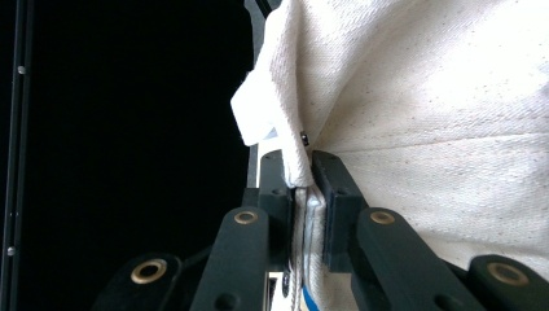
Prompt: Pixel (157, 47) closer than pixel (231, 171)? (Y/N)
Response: Y

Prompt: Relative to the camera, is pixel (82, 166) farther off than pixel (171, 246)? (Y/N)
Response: N

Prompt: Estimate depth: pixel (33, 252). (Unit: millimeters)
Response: 808 mm

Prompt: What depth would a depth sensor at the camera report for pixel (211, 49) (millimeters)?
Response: 1194 mm

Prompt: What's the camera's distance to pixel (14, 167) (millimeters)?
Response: 781 mm

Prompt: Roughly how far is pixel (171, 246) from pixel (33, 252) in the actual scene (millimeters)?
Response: 414 mm

